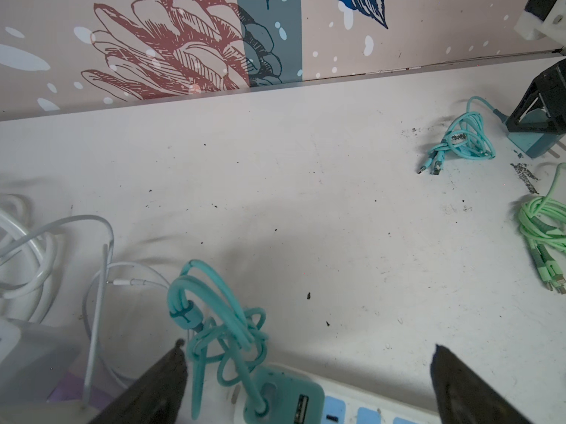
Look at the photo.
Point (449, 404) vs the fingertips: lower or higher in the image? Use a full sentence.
Point (449, 404) is lower in the image.
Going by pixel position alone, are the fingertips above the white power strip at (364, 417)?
Yes.
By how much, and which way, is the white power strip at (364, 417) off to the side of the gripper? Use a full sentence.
To be in line with the white power strip at (364, 417), the fingertips should slide 3.8 centimetres right.
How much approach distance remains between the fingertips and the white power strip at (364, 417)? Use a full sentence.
The fingertips would draw level with the white power strip at (364, 417) after a forward move of 2.9 centimetres.
